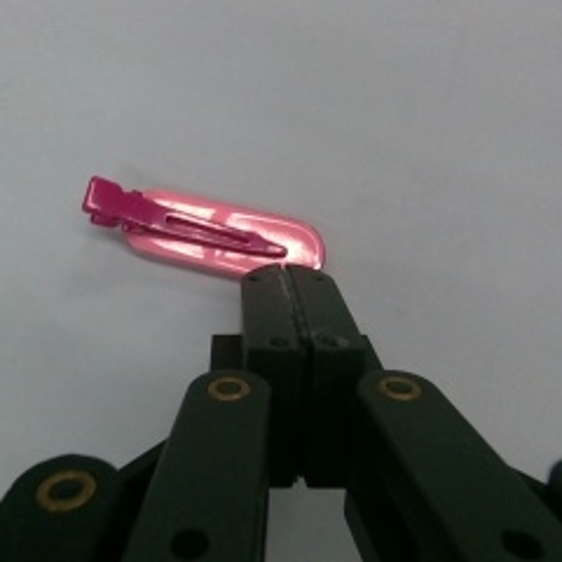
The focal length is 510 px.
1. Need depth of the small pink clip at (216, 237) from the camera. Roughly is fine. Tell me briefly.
Depth: 114 mm.
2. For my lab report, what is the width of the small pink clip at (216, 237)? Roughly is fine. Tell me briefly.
The small pink clip at (216, 237): about 15 mm.
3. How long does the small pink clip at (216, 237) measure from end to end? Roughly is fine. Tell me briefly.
Looks like 53 mm.
